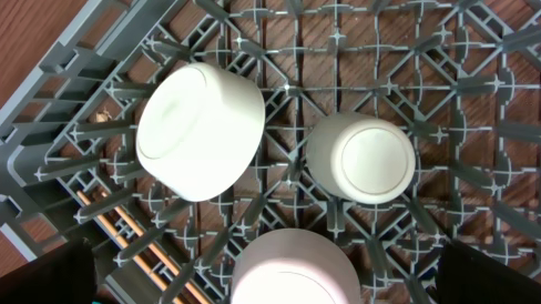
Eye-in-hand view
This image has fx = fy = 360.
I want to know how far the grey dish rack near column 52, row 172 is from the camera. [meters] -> 0.368 m
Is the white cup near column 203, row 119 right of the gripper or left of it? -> left
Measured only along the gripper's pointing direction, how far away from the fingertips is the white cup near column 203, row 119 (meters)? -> 0.169 m
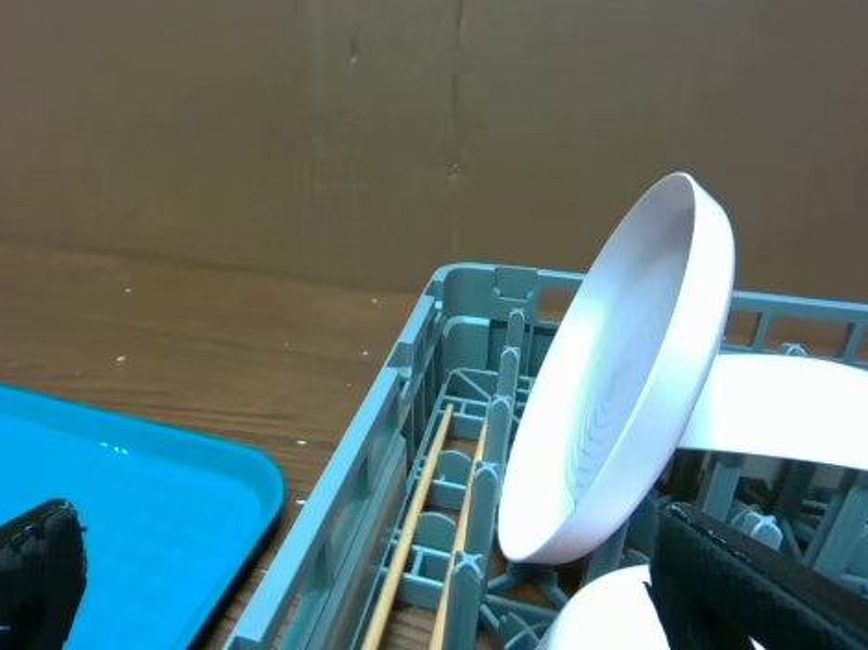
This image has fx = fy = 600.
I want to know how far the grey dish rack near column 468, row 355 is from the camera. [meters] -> 0.457 m
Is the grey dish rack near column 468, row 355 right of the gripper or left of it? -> right
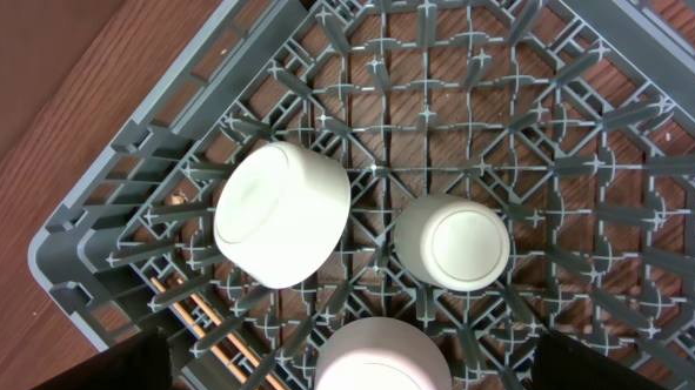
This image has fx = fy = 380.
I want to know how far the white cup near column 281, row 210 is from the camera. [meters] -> 0.262 m
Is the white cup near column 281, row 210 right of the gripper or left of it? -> left
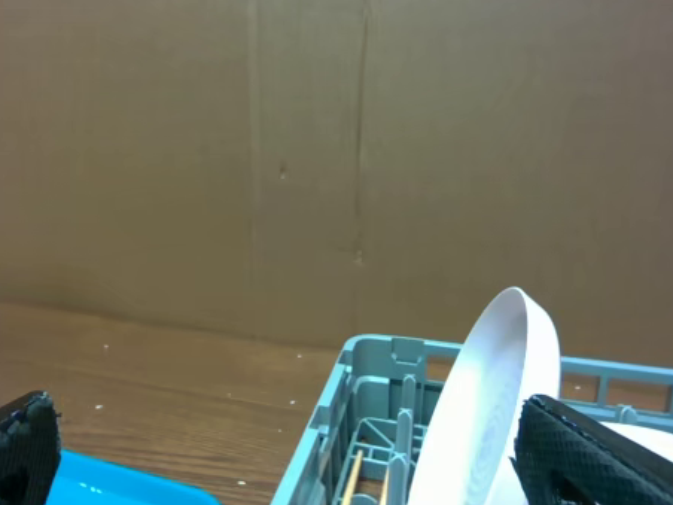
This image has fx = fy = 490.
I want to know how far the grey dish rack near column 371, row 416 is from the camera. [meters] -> 0.469 m
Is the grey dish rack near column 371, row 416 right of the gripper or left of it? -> right
